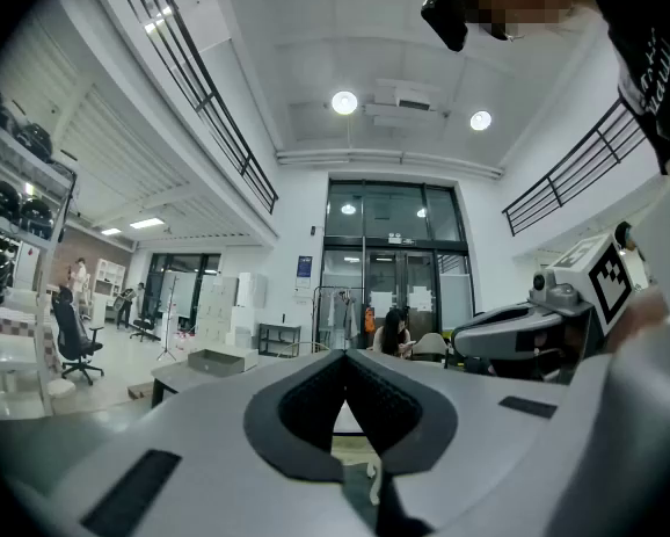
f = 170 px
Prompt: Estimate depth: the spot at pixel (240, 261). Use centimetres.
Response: 374 centimetres

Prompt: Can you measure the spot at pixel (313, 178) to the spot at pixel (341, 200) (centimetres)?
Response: 92 centimetres

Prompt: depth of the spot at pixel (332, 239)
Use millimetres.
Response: 3895 millimetres

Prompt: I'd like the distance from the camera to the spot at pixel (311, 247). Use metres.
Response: 3.68 metres

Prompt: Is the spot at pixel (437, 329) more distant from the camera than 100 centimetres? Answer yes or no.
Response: yes

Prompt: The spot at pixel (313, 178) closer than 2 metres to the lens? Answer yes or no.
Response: no

